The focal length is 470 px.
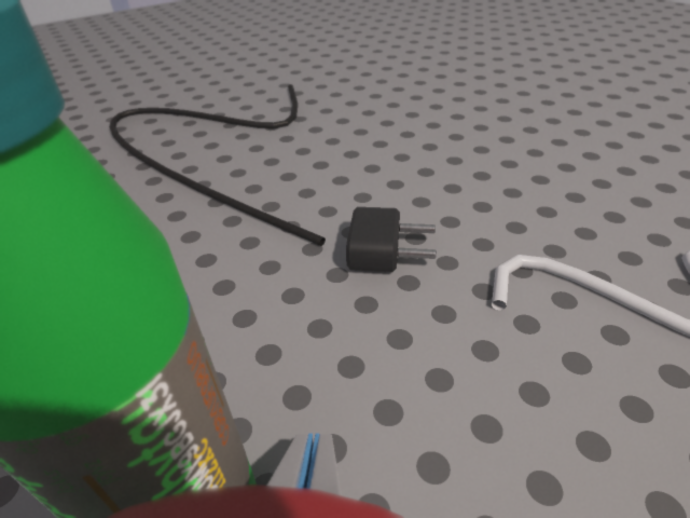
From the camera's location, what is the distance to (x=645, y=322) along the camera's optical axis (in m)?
0.19

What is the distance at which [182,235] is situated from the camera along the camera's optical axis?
0.25 m

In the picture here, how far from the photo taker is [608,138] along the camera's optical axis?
1.005ft

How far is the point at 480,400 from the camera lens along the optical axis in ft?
0.54

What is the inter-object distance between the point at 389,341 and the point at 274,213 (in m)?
0.11

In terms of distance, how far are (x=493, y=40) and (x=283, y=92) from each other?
0.773 feet

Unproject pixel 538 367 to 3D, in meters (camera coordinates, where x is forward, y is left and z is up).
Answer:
(0.173, -0.072, -0.040)

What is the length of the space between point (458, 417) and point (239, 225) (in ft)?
0.49

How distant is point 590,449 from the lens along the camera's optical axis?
5.86 inches

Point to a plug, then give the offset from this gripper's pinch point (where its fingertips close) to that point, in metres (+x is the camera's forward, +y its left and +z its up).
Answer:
(381, 240), offset (0.065, -0.025, 0.068)

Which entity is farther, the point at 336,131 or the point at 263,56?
the point at 263,56

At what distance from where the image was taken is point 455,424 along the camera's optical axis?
0.516 ft

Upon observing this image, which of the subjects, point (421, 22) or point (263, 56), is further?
point (421, 22)

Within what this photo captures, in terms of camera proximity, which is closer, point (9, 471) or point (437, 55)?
point (9, 471)

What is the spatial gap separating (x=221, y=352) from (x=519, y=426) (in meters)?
0.11

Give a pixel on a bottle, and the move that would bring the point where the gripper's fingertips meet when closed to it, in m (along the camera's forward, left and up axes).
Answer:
[93, 322], offset (-0.075, 0.027, 0.051)

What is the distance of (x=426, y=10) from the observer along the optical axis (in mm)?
584

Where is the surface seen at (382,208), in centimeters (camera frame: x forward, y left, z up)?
(22.6, -1.8, 2.4)

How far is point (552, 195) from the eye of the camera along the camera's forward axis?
0.849 feet
